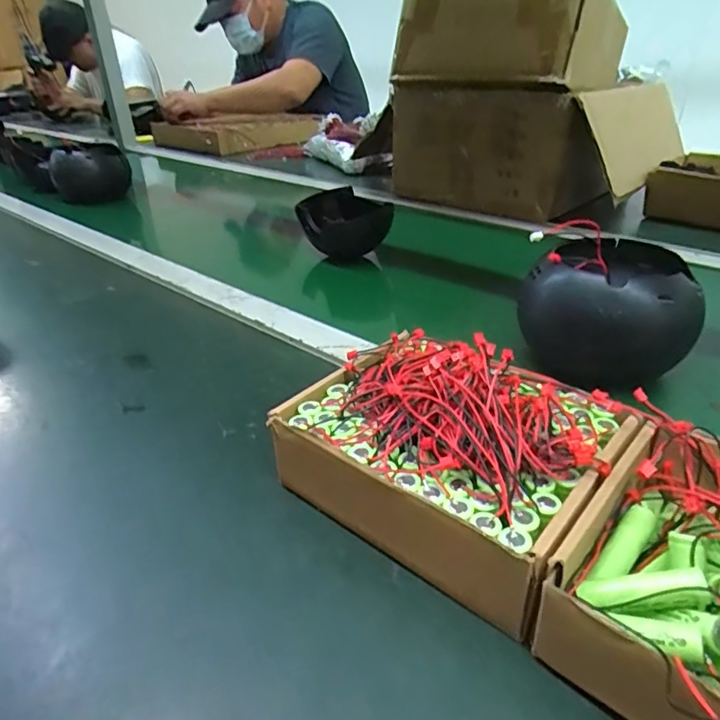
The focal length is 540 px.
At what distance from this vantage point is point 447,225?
85.3 centimetres

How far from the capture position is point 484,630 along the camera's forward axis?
25.0 centimetres

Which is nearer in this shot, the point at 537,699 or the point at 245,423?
the point at 537,699

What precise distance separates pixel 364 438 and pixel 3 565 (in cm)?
20.5

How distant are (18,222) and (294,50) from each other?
105.5 centimetres

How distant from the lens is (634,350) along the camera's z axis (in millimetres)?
408

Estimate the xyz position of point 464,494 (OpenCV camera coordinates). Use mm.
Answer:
(49, 63, 256)

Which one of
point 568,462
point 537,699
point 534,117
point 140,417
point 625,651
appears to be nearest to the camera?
point 625,651

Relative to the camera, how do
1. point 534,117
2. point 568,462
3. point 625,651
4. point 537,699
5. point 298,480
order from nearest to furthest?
1. point 625,651
2. point 537,699
3. point 568,462
4. point 298,480
5. point 534,117

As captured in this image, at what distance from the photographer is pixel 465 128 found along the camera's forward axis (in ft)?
2.620

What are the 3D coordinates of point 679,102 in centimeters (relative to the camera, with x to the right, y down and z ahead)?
(118.9, -95.8, 202.3)

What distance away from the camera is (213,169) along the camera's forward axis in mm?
1268

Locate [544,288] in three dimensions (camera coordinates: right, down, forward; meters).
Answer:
(0.145, -0.056, 0.425)

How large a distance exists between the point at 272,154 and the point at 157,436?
3.756 feet

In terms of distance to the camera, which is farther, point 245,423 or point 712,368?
point 712,368

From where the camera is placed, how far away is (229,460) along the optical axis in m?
0.362

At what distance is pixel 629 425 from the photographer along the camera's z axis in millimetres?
292

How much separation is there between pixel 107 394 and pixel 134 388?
2.1 centimetres

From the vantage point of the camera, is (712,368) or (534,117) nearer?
(712,368)

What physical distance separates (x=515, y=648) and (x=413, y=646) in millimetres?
45

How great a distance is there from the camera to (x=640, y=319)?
387mm

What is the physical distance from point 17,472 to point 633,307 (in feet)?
1.411

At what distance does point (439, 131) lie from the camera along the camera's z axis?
857 mm
